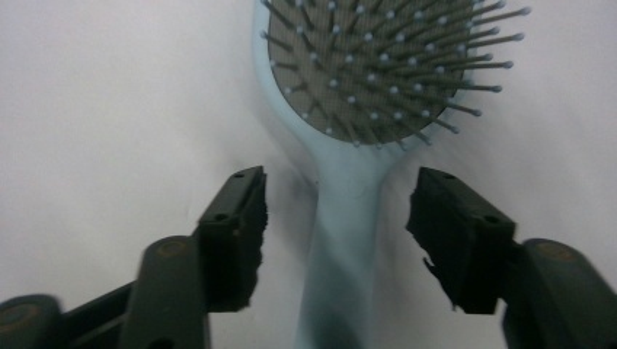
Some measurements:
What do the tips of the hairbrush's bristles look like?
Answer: The bristles end in small, rounded, pale bead-like tips.
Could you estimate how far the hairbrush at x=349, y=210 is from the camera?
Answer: around 3.4 in
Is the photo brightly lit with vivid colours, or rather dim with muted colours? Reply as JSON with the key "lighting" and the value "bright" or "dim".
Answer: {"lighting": "dim"}
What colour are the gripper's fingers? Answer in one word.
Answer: Black
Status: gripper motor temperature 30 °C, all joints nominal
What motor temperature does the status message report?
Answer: 30 °C
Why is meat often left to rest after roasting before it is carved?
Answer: Resting helps the meat hold on to its juices when it is cut.
